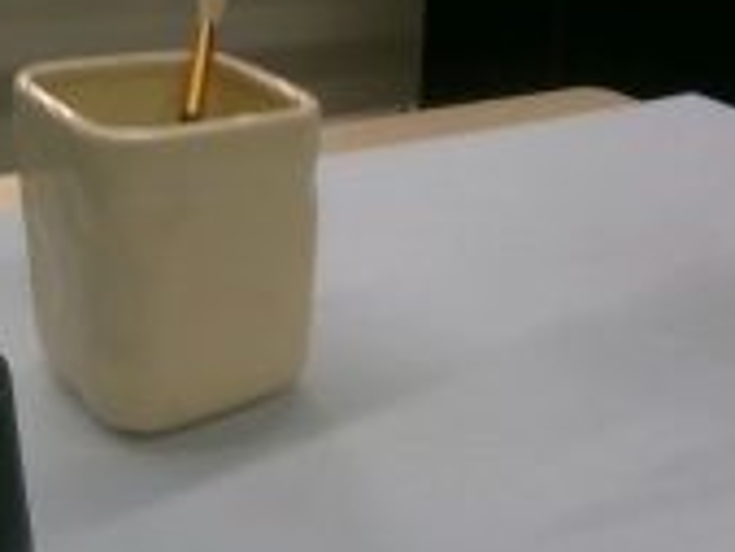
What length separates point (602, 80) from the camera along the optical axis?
5.137ft

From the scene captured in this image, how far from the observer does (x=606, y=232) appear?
511 mm

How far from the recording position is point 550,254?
483mm

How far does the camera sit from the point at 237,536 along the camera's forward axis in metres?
0.28

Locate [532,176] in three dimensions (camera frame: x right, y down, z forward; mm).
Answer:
(101, -60, 579)

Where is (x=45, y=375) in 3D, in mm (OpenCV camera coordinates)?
(-121, 38, 352)

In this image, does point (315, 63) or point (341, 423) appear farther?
point (315, 63)

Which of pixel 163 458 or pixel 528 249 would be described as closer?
pixel 163 458

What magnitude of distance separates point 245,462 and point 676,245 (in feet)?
0.95

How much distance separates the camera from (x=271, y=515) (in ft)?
0.96

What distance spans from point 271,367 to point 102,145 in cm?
10.4

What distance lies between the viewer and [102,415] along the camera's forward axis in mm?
318

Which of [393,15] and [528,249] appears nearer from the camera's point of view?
[528,249]

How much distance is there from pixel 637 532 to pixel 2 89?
1454 mm

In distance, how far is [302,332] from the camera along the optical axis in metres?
0.34

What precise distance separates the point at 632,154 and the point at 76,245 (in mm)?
438

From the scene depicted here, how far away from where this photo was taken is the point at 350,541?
0.934 feet

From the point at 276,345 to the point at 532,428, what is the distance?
0.10 m

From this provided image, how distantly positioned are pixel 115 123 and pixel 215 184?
3.00 inches

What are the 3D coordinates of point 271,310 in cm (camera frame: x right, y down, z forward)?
(-3.3, 1.2, 32.4)

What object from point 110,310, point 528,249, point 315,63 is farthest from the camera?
point 315,63

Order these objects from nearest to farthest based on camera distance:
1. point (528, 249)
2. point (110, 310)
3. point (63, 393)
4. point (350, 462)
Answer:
point (110, 310), point (350, 462), point (63, 393), point (528, 249)

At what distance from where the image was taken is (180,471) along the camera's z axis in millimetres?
308
